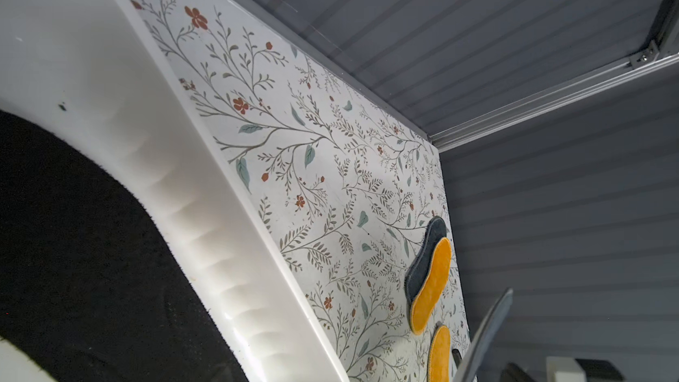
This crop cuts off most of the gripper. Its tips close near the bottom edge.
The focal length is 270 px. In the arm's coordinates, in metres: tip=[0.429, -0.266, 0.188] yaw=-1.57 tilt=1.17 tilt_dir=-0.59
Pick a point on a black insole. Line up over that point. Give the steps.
Black insole: pixel (86, 294)
Where the gripper would land: (190, 366)
Error right in the image ≈ -0.057 m
Error up in the image ≈ 0.034 m
Image right, in the arm's axes = (cos(yaw), sin(yaw)) = (cos(-1.57), sin(-1.57)) = (0.001, -1.000)
Image up, in the arm's axes = (-sin(yaw), cos(yaw)) = (1.000, 0.001)
Move = error right × image right + error up × image up = -0.057 × (0.001, -1.000) + 0.034 × (1.000, 0.001) = (0.034, 0.057) m
New position = tip + move = (0.429, -0.266) + (0.034, 0.057) = (0.463, -0.209) m
Distance to move = √(0.034² + 0.057²) = 0.066 m
Lined up before moving (within 0.02 m)? 0.066 ≥ 0.02, so no
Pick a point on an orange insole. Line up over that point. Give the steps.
Orange insole: pixel (427, 297)
Where the gripper would land: (190, 366)
Error right in the image ≈ 0.391 m
Error up in the image ≈ 0.088 m
Image right, in the arm's axes = (cos(yaw), sin(yaw)) = (cos(-1.57), sin(-1.57)) = (0.001, -1.000)
Image up, in the arm's axes = (-sin(yaw), cos(yaw)) = (1.000, 0.001)
Move = error right × image right + error up × image up = 0.391 × (0.001, -1.000) + 0.088 × (1.000, 0.001) = (0.088, -0.391) m
New position = tip + move = (0.429, -0.266) + (0.088, -0.391) = (0.517, -0.657) m
Distance to move = √(0.088² + (-0.391)²) = 0.401 m
Lined up before moving (within 0.02 m)? 0.401 ≥ 0.02, so no
